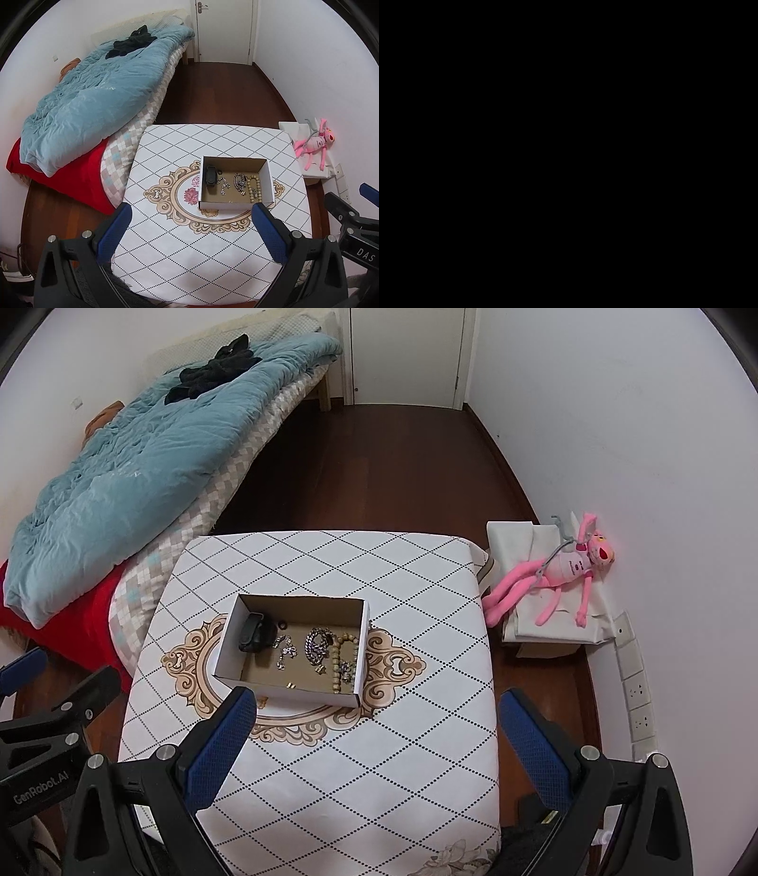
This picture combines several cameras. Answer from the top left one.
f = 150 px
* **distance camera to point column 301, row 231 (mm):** 292
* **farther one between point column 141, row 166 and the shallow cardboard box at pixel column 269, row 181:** point column 141, row 166
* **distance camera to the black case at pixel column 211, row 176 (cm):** 34.8
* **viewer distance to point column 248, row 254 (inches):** 11.2
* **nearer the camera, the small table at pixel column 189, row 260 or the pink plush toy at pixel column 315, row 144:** small table
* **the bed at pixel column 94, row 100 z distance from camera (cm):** 39.8
